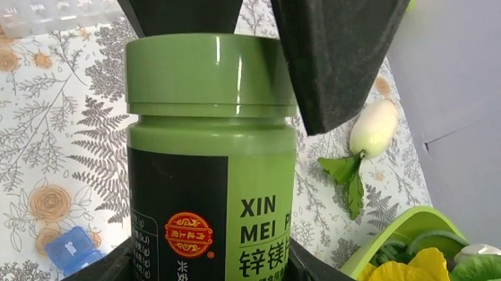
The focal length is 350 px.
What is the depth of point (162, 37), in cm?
7.7
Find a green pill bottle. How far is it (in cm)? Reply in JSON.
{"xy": [211, 96], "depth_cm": 7.7}
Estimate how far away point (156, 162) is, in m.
0.085
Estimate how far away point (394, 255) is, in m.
0.493
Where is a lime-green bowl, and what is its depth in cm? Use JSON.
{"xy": [420, 219], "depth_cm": 47.2}
